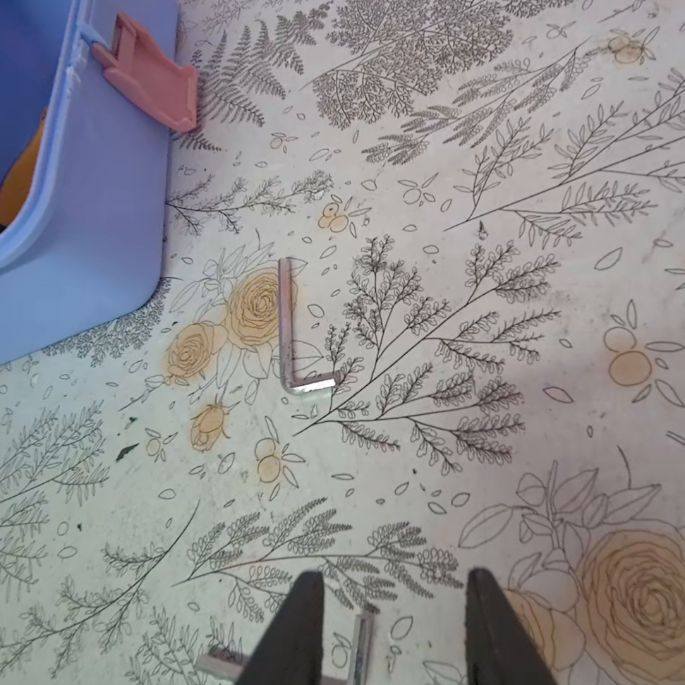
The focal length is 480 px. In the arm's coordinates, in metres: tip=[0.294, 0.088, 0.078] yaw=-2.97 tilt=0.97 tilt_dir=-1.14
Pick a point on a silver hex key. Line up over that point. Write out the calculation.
Silver hex key: at (360, 648)
Going straight down, the gripper lands at: (462, 590)
Error right in the image: about -0.035 m
Error up in the image: about -0.016 m
Image right, in the arm's axes = (cos(yaw), sin(yaw)) = (cos(-2.97), sin(-2.97)) = (-0.985, -0.171)
Image up, in the arm's axes = (-sin(yaw), cos(yaw)) = (0.171, -0.985)
Move = error right * image right + error up * image up = -0.035 * (-0.985, -0.171) + (-0.016) * (0.171, -0.985) = (0.032, 0.022) m
New position = tip + move = (0.294, 0.088) + (0.032, 0.022) = (0.326, 0.110) m
Length of the move = sqrt(0.032^2 + 0.022^2) = 0.039 m
Lined up to begin with (within 0.02 m)? 0.039 >= 0.02, so no
